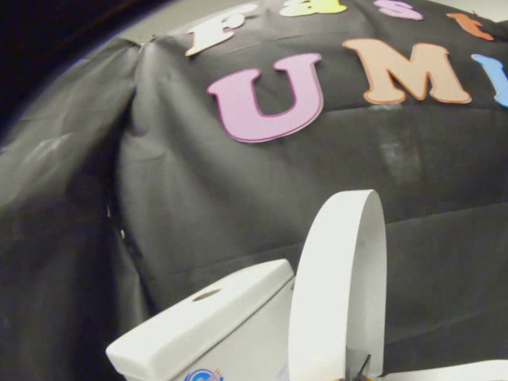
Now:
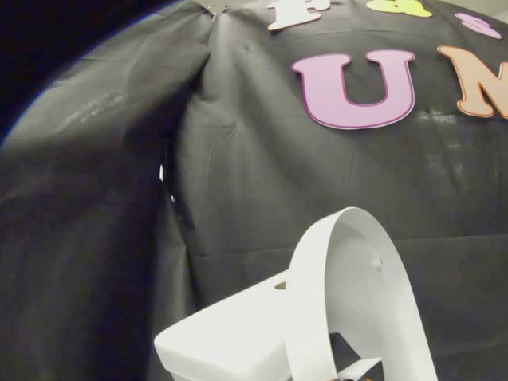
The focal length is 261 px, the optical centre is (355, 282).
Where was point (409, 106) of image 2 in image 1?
[318, 107]
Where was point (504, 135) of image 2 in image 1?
[421, 116]
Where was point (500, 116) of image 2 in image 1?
[413, 99]
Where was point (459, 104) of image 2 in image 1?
[366, 95]
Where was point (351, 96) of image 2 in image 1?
[262, 108]
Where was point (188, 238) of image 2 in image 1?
[140, 266]
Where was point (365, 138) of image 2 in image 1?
[281, 146]
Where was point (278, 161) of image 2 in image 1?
[205, 182]
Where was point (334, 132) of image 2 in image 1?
[252, 146]
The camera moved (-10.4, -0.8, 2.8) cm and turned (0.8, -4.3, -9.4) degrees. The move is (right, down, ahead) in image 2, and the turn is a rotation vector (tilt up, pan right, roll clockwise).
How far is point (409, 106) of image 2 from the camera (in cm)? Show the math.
In image 1: (318, 107)
Lens distortion: too large to triangulate
Depth ≈ 49.0 cm
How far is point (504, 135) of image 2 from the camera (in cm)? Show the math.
In image 1: (421, 116)
Lens distortion: too large to triangulate
Depth ≈ 51.4 cm
